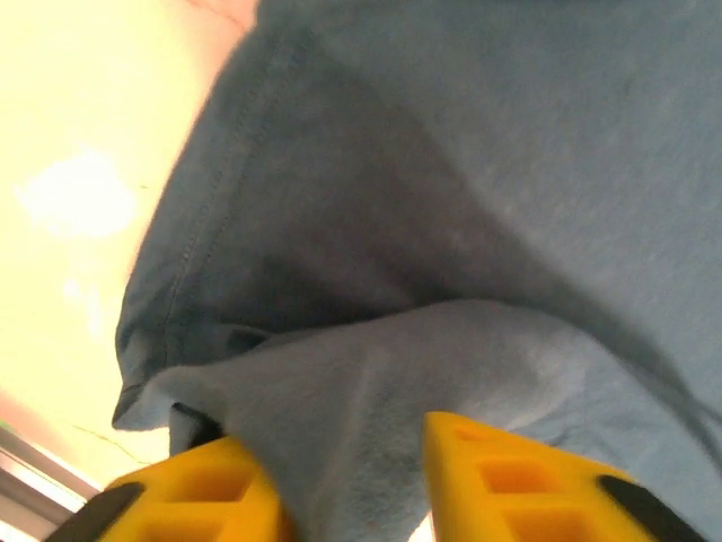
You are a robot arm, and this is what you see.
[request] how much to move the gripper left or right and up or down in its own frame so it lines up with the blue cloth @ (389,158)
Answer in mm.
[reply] Right by 7 millimetres, up by 42 millimetres.
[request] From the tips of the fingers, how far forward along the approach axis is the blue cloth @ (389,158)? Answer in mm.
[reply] Approximately 78 millimetres.
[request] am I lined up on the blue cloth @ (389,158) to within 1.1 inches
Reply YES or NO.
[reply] NO
